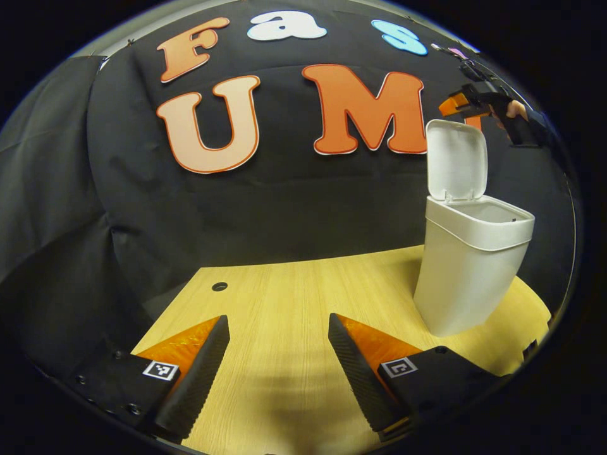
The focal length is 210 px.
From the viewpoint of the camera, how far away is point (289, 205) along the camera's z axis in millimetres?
579

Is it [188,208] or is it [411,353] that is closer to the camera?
[411,353]

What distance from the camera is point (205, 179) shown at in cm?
52.2

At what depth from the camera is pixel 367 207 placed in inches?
23.22

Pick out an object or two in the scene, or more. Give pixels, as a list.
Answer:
- garbage bin [467,265]
- wooden desktop [284,303]

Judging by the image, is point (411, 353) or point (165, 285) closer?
point (411, 353)

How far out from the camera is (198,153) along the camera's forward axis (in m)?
0.473

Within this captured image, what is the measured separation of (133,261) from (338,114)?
35.26 inches

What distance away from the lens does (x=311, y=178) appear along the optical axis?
55.6cm

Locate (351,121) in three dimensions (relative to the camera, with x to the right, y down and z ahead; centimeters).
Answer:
(14.1, -32.9, 47.9)

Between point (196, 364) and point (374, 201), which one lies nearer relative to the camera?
point (196, 364)

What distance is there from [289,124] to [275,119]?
4.3cm

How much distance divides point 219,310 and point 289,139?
552 mm

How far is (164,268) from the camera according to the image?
605 millimetres

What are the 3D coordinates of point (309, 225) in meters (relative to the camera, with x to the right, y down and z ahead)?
(0.019, -0.005, 0.612)

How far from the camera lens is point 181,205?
1.778 ft

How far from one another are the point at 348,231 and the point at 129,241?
2.523ft

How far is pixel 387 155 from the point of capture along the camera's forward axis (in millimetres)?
523
